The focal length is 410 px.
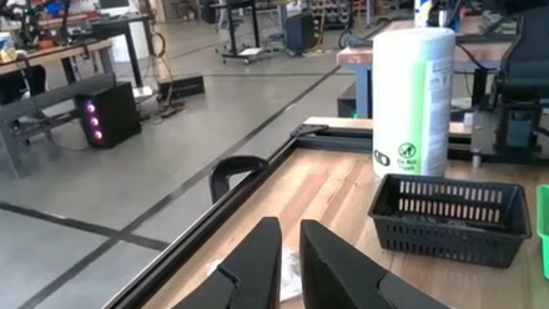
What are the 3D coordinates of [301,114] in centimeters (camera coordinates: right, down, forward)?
(25.6, -39.1, 399.7)

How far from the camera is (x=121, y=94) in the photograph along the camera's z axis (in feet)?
12.46

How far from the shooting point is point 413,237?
0.46m

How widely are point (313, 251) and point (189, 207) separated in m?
2.50

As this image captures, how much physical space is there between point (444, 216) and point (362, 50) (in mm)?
1373

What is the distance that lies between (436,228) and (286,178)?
0.30 metres

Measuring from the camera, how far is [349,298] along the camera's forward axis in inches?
2.58

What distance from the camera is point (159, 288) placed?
45.4 centimetres

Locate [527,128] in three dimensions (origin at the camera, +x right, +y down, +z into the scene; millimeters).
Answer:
(385, -38, 636)

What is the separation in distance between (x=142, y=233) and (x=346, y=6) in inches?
187.45

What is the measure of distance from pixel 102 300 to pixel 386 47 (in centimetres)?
170.5

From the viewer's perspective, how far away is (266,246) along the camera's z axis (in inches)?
3.40

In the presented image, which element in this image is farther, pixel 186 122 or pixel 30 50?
pixel 186 122

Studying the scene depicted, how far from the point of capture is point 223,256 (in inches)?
19.89

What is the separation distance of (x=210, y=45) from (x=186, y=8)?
0.77 meters

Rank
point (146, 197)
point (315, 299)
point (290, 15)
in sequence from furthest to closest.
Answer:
point (290, 15), point (146, 197), point (315, 299)

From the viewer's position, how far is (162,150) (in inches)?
138.74

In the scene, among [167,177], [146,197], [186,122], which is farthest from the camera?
[186,122]

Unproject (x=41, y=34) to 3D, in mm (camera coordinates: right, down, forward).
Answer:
(-2053, -1061, 3494)

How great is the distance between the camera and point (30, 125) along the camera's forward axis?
3646 mm

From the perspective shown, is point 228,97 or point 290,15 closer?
point 228,97

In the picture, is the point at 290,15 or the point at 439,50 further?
the point at 290,15

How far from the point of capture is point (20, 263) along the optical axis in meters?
2.10
